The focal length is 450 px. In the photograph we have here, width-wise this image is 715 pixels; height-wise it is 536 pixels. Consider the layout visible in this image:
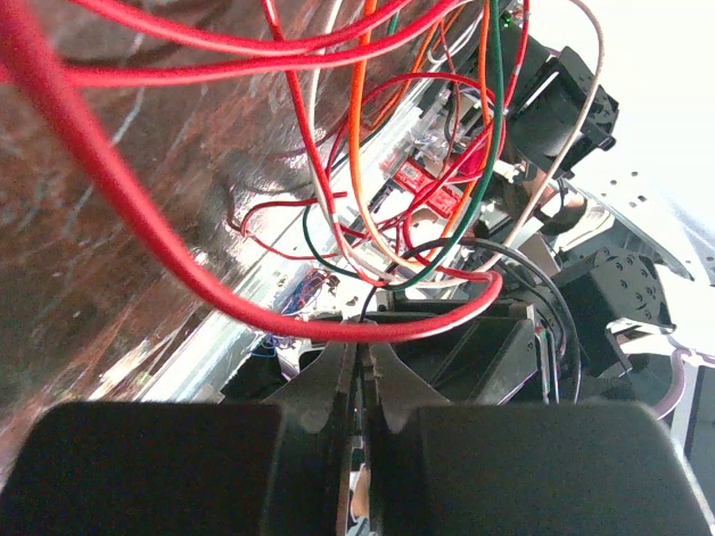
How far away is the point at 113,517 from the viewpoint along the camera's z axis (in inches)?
1.16

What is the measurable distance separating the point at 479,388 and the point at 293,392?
0.09m

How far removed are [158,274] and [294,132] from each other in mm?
52

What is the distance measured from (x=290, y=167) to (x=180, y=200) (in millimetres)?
67

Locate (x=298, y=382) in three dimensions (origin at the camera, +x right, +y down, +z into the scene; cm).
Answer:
(-1.2, 2.4, 9.1)

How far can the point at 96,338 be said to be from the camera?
0.314ft

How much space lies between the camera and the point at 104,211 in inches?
2.52

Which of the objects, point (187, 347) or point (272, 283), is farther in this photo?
point (272, 283)

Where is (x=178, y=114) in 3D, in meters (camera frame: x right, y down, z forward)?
(-0.026, -0.022, 0.064)

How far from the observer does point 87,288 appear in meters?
0.08

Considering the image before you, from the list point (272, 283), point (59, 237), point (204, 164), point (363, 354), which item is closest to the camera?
point (59, 237)

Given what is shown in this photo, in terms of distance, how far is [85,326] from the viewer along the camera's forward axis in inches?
3.39

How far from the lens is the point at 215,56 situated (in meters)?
0.06

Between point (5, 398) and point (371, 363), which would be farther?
point (371, 363)

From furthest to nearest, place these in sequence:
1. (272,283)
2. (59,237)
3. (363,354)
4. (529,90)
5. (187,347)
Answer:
(529,90)
(272,283)
(187,347)
(363,354)
(59,237)

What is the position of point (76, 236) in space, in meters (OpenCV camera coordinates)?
(-0.039, -0.004, 0.062)

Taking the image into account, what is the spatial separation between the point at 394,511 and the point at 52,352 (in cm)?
6.8

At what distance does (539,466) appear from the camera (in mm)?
31

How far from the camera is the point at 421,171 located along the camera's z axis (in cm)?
86.9

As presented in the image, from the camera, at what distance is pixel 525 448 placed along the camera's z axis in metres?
0.03

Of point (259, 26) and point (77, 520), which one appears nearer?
point (77, 520)

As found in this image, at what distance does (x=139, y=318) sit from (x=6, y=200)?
73 millimetres
